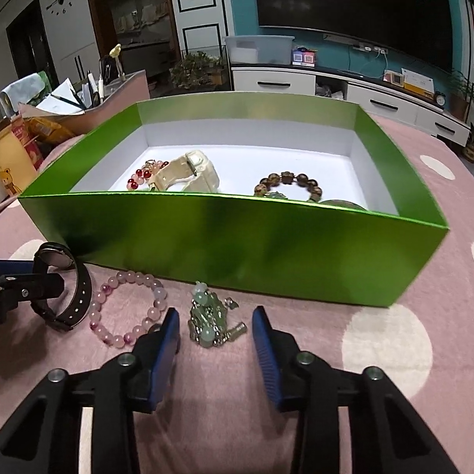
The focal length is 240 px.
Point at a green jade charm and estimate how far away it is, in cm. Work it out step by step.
Position in the image: (211, 319)
Edges: (191, 307), (239, 335)
Size in pixels = √((239 − 191)² + (335 − 307)²) = 56 px
Real size ≈ 3.2 cm
Distance from the camera = focal length × real size / size in pixels = 240 × 3.2 / 56 = 13.7 cm
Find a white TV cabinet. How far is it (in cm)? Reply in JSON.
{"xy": [355, 93], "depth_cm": 119.5}
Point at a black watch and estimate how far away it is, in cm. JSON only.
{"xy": [67, 288], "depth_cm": 16.8}
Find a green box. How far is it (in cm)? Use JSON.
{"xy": [258, 241], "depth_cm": 11.1}
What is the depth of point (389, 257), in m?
0.094
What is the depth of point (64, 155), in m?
0.175
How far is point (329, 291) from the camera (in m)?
0.127
